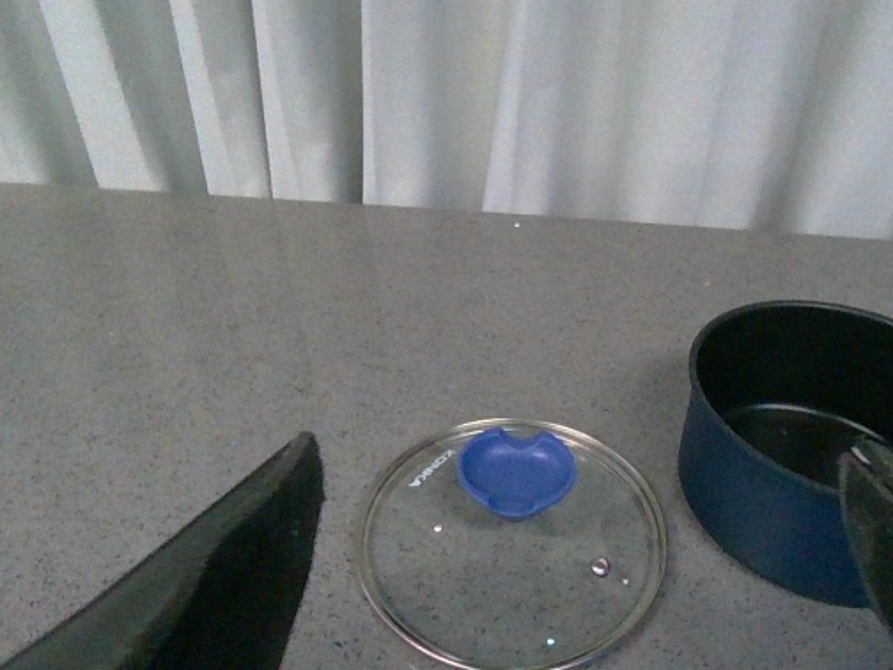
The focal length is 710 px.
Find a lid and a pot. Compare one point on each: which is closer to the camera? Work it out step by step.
Lid: at (514, 537), depth ≈ 38.8 cm
Pot: at (798, 381), depth ≈ 47.4 cm
Compare the depths: 38.8 < 47.4
Answer: lid
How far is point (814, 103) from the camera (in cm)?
68.0
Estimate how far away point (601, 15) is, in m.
0.65
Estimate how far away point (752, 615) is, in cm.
35.1
